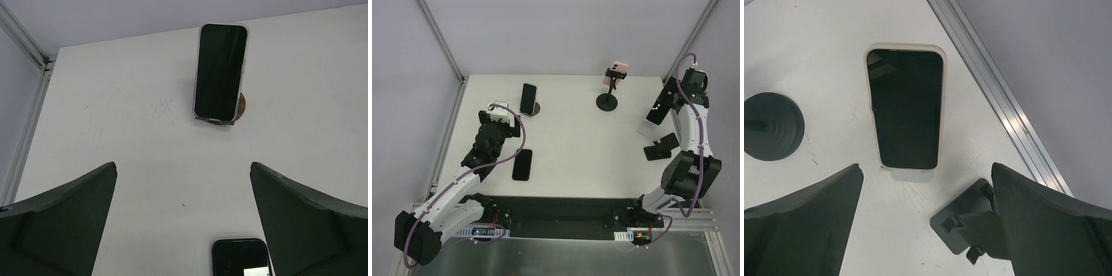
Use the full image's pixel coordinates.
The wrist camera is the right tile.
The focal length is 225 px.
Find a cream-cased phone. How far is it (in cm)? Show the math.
Pixel: (905, 109)
Edge pixels: (871, 112), (941, 113)
Size in pixels = sqrt((941 - 871)**2 + (113 - 112)**2) = 70 px
True size ~ 7.2 cm
Depth = focal length * true size / size in pixels = 225 * 7.2 / 70 = 23.1 cm
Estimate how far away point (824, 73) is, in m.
0.370
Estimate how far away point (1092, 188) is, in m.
0.325
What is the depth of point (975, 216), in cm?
25.5
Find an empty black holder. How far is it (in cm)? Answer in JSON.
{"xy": [965, 221], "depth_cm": 27.8}
